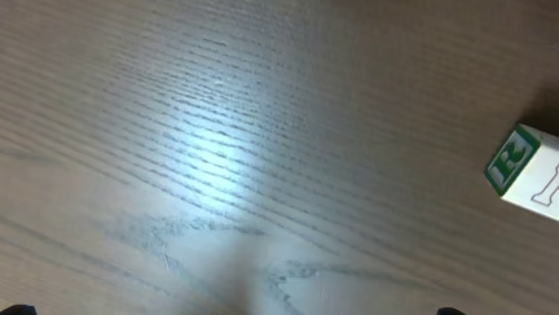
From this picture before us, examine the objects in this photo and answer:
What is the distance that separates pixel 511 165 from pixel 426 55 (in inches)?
2.53

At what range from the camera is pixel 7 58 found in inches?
9.21

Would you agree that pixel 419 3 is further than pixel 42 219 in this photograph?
No

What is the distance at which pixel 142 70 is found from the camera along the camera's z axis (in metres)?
0.228

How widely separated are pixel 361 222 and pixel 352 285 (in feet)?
0.154

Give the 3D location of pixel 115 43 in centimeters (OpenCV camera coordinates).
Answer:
(-9.0, -6.2, 22.4)

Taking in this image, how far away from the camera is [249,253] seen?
26.8cm

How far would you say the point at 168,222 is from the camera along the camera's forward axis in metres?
0.266

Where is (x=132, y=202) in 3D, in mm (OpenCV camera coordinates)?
(-96, 29, 263)

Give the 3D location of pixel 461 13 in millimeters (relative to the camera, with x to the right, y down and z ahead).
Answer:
(81, -64, 202)

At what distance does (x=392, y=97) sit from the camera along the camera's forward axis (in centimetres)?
22.0

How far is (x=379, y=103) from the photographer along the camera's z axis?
22.2cm

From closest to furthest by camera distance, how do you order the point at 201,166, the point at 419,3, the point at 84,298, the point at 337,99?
the point at 419,3 → the point at 337,99 → the point at 201,166 → the point at 84,298

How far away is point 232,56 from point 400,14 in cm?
8.3

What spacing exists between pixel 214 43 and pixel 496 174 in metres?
0.154

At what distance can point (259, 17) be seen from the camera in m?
0.212

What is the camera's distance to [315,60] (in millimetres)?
217

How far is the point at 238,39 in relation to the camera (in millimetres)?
216

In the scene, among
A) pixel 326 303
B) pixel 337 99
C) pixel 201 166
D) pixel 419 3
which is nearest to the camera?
pixel 419 3

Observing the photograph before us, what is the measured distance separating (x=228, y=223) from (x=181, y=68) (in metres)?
0.099

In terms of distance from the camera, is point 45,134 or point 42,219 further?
point 42,219

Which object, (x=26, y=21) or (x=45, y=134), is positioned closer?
(x=26, y=21)

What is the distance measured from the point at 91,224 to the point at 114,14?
141mm
